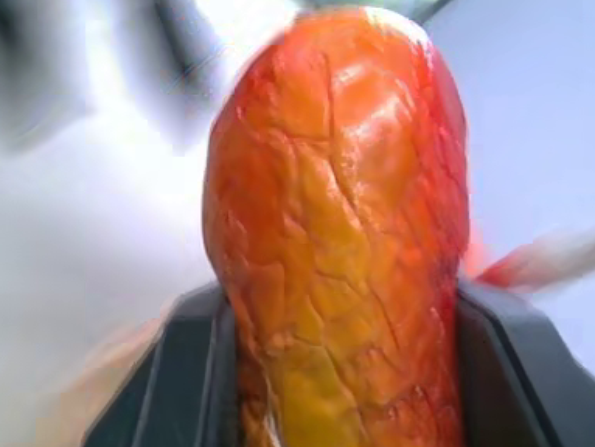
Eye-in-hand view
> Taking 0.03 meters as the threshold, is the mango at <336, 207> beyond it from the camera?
Yes.
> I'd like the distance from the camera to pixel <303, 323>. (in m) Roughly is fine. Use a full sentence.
The z-distance from the camera to pixel <303, 323> is 0.07 meters.
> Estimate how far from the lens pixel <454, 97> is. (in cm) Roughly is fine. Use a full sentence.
The range from the camera to pixel <454, 97> is 9 centimeters.
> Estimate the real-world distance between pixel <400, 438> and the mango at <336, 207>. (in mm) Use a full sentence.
Between pixel <400, 438> and the mango at <336, 207>, the distance is 28 millimeters.
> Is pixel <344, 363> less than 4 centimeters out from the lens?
No.
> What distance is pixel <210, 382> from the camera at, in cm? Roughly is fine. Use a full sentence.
Measured from the camera, pixel <210, 382> is 6 centimeters away.
